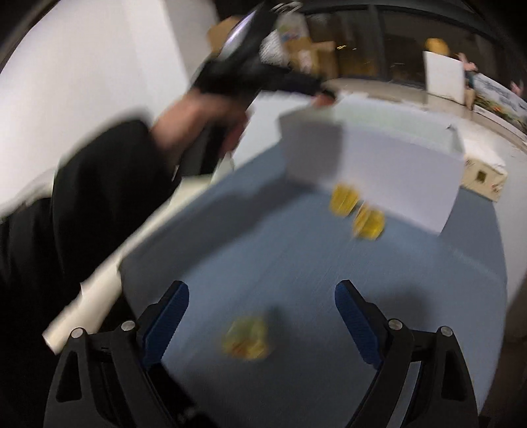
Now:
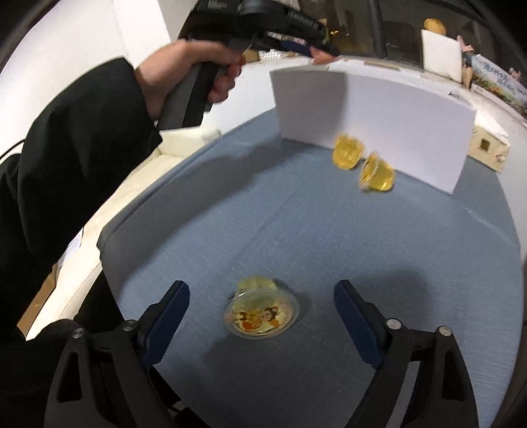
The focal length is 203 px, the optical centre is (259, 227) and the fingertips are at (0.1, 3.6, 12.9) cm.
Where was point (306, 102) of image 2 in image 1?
[308, 149]
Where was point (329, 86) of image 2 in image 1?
[328, 137]
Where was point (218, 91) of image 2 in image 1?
[229, 142]
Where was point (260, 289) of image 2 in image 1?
[264, 322]
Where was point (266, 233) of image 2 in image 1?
[270, 275]
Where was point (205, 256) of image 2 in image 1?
[216, 292]
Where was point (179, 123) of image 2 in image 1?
[196, 171]
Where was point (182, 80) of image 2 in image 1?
[196, 138]
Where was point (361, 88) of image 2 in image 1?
[356, 140]
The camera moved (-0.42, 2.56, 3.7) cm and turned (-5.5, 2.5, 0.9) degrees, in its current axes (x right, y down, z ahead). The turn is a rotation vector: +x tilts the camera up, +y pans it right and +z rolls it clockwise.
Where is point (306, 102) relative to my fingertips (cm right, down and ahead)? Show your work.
Same point in image 1: (308, 149)
Lens distortion: too large to triangulate
Depth ≈ 23.8 cm
Right of the camera ≈ 6.5 cm
Down from the camera ≈ -17.3 cm
Offset = (right, down, depth) - fingertips = (6.5, -17.3, 23.8) - (0.1, 3.6, 12.9) = (6.4, -20.9, 10.9) cm
If I closed now, would that point be between the fingertips? no
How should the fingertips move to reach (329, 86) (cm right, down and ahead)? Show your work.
Same point in image 1: (328, 137)
Lens distortion: too large to triangulate
Depth ≈ 19.7 cm
Right of the camera ≈ 8.7 cm
Down from the camera ≈ -17.6 cm
Offset = (right, down, depth) - fingertips = (8.7, -17.6, 19.7) - (0.1, 3.6, 12.9) = (8.6, -21.2, 6.8) cm
If I closed now, would that point be between the fingertips? no
